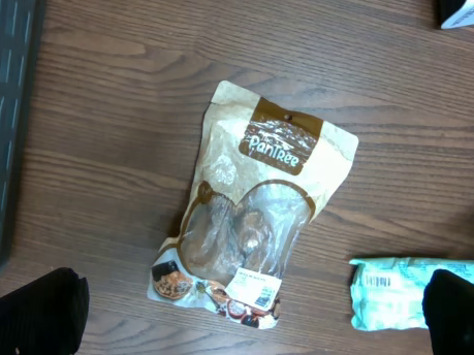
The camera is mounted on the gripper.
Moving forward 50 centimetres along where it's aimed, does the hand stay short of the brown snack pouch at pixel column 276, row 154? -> no
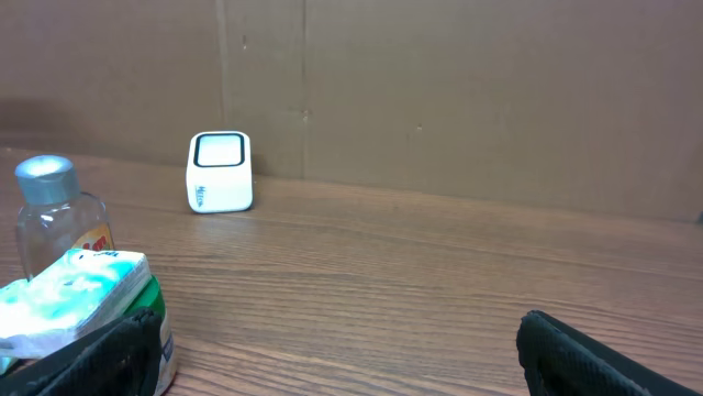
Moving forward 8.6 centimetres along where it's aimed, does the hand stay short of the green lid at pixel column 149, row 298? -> yes
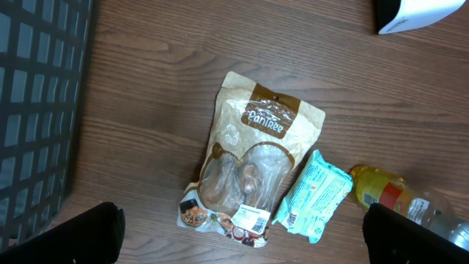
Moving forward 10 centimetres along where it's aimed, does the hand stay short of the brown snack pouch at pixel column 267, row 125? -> yes
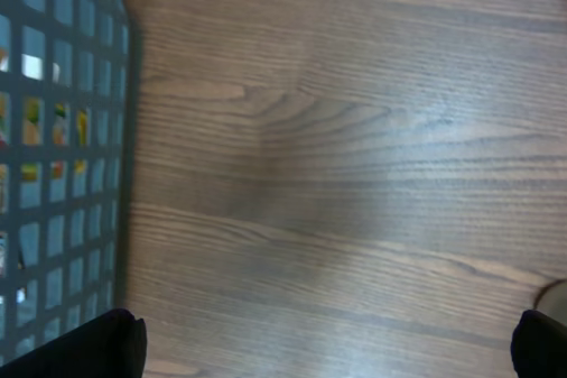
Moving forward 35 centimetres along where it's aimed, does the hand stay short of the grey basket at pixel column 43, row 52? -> no
